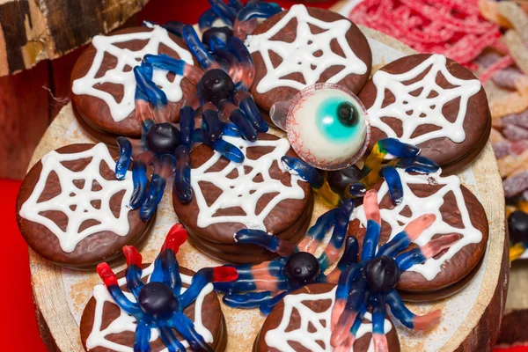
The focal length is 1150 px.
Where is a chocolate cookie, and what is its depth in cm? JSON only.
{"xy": [447, 222], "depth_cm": 56.9}
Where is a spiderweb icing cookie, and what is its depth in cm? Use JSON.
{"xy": [78, 207], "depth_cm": 57.7}
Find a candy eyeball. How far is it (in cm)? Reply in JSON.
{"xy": [327, 127], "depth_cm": 56.4}
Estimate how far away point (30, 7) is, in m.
0.637
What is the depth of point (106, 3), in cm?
67.2
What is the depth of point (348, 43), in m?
0.629
